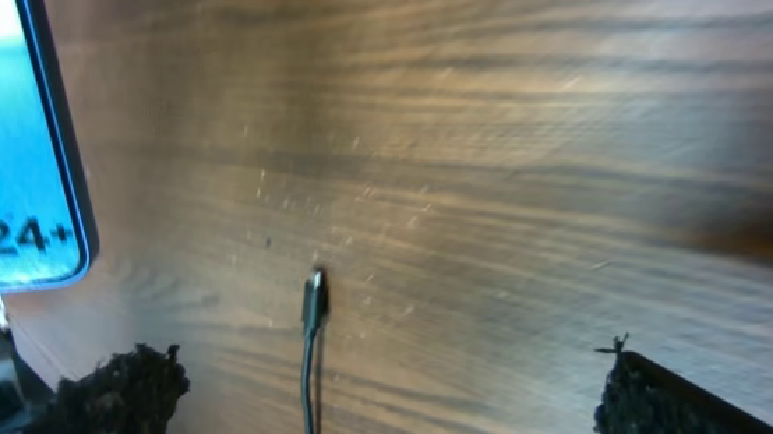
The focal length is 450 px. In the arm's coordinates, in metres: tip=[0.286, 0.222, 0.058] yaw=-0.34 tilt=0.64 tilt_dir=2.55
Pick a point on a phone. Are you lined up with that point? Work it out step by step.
Phone: at (25, 236)
Spot straight below the gripper: (517, 268)
Gap right in the picture ≈ -0.079 m
Gap up in the picture ≈ 0.024 m
Picture right, in the arm's axes = (cos(yaw), sin(yaw)) = (cos(-0.34), sin(-0.34)) = (0.943, -0.333)
Picture up, in the arm's axes = (-sin(yaw), cos(yaw)) = (0.333, 0.943)
Move = gap right × picture right + gap up × picture up = -0.079 × (0.943, -0.333) + 0.024 × (0.333, 0.943) = (-0.067, 0.049) m
Target = tip + move = (0.286, 0.222) + (-0.067, 0.049) = (0.219, 0.271) m
Distance to move = √((-0.067)² + 0.049²) = 0.083 m
Lined up (within 0.02 m)? 0.083 ≥ 0.02, so no
